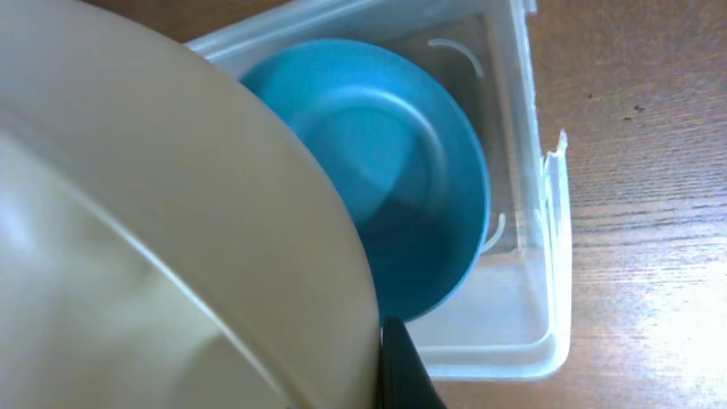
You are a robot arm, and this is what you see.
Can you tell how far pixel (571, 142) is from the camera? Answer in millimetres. 221 mm
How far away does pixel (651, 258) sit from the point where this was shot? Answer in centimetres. 22.9 cm
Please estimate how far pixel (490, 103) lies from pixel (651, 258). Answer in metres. 0.140 m
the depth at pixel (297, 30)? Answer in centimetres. 24.8 cm
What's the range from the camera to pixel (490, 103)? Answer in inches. 9.0 in
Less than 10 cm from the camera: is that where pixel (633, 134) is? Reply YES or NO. NO
